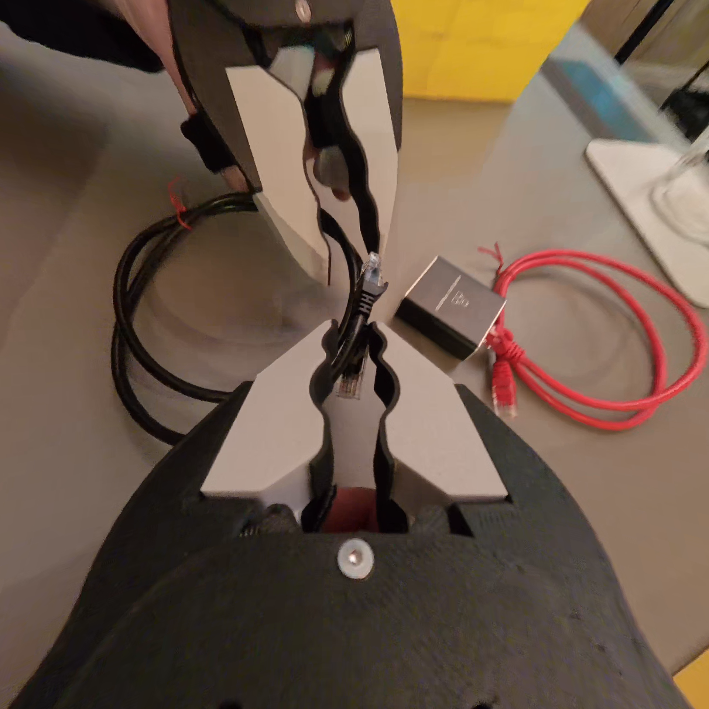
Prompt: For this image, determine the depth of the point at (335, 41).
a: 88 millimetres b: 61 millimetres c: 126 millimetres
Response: c

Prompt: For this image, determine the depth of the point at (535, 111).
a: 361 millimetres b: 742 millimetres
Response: a

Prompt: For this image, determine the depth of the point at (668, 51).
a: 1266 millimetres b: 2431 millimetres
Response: b

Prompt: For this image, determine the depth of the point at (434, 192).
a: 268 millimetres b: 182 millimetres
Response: a

